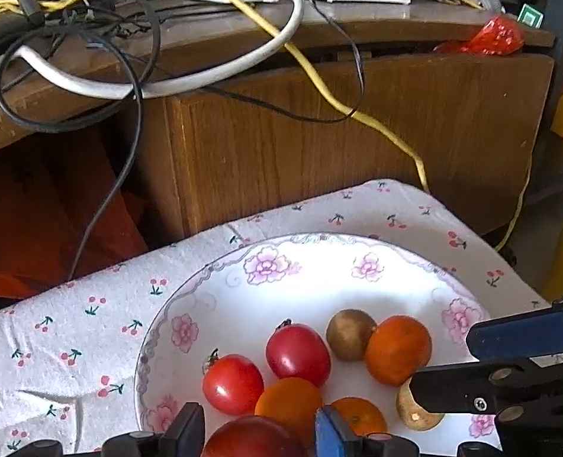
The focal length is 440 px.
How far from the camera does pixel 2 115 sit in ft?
0.601

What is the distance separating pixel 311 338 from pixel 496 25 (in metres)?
0.320

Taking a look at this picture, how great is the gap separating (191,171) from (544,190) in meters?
0.638

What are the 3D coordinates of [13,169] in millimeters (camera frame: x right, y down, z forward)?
(-221, -59, 319)

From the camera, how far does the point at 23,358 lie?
21.9cm

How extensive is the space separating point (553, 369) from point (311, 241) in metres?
0.172

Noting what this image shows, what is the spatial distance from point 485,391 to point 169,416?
0.136 meters

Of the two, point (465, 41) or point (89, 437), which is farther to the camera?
point (465, 41)

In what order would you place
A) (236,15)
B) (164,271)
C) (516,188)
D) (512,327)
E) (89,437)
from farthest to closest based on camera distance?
(516,188), (236,15), (164,271), (89,437), (512,327)

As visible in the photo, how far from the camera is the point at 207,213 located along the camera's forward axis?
0.301 metres

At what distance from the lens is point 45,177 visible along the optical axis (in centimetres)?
35.6

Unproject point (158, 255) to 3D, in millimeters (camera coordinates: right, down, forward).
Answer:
(-79, 16, 279)

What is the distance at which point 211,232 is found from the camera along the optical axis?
298mm

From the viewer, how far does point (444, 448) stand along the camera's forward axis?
0.178 m

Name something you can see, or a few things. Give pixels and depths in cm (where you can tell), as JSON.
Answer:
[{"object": "white flowered plate", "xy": [299, 250], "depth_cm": 26.0}, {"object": "small tan fruit", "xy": [418, 413]}, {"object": "brown round fruit", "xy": [350, 334], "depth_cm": 21.6}]

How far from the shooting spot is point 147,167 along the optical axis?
36.5 cm

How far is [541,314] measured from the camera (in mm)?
146

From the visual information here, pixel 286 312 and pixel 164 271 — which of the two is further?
pixel 164 271
